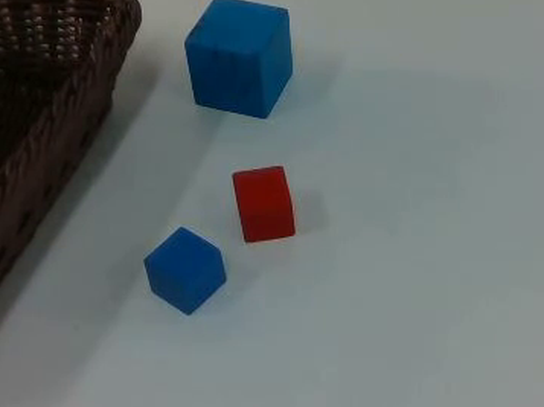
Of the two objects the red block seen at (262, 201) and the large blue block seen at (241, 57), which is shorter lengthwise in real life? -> the red block
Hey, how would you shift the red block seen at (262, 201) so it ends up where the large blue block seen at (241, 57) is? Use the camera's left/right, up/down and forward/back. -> 17 mm to the left, then 91 mm up, then 54 mm forward
